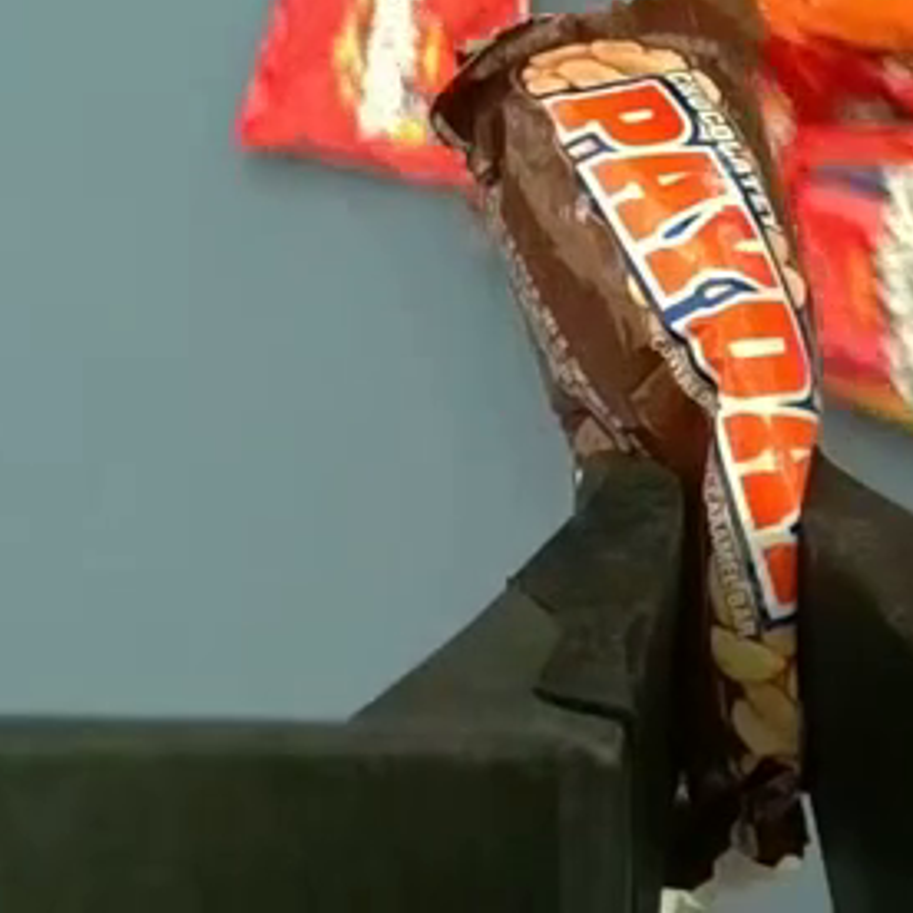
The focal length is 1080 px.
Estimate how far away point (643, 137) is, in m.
0.108
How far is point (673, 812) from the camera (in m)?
0.097
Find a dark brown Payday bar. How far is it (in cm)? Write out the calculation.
Pixel: (600, 107)
Edges: (580, 13), (800, 766)
Size in the image = √((800 - 580)² + (766 - 13)²) = 784 px
Actual size ≈ 7.8 cm
Distance = focal length · actual size / size in the image = 1080 · 7.8 / 784 = 10.7 cm
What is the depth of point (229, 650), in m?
0.245
